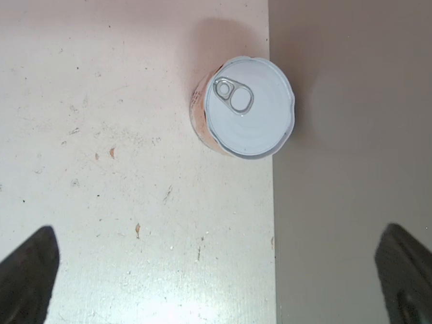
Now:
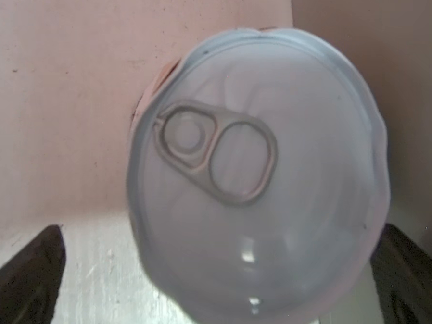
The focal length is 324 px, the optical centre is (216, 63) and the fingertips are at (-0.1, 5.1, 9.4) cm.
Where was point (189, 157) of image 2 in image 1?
[224, 96]
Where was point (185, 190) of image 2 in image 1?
[222, 106]
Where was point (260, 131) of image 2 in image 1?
[248, 89]
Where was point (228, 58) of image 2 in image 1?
[239, 65]
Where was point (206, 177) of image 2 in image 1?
[229, 103]
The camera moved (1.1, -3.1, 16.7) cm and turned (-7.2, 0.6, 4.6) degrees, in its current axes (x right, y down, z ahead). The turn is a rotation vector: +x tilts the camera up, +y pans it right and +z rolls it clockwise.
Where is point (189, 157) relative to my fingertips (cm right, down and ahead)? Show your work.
In image 1: (224, 96)
Lens distortion: small
Corrected for the turn = (224, 96) rotated by (7.2, -0.6, -4.6) degrees = (222, 55)
Disparity in y = 55 - 157 = -102 px
Pixels from centre = 55 - 63 = -8 px
Depth = (focal length * move down - pixels from centre * move ahead) / disparity = (324 * (-3.1) - (-8) * 16.7) / (-102) = (-1004.4 - (-133.6)) / (-102) = -870.8 / (-102) = 8.5 cm
Right of the camera ~ -0.7 cm
Down from the camera ~ 2.3 cm
Offset = (right, down, depth) - fingertips = (-0.7, 2.3, 8.5) - (-0.1, 5.1, 9.4) = (-0.6, -2.8, -0.9) cm
Between the fingers? no
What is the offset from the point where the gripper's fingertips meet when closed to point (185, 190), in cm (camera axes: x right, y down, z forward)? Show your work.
In image 1: (222, 106)
Lens distortion: small
Corrected for the turn = (222, 106) rotated by (7.2, -0.6, -4.6) degrees = (220, 65)
Disparity in y = 65 - 190 = -125 px
Pixels from centre = 65 - 63 = 2 px
Depth = (focal length * move down - pixels from centre * move ahead) / disparity = (324 * (-3.1) - 2 * 16.7) / (-125) = (-1004.4 - 33.4) / (-125) = -1037.8 / (-125) = 8.3 cm
Right of the camera ~ -0.8 cm
Down from the camera ~ 3.0 cm
Offset = (right, down, depth) - fingertips = (-0.8, 3.0, 8.3) - (-0.1, 5.1, 9.4) = (-0.7, -2.1, -1.1) cm
Between the fingers? no
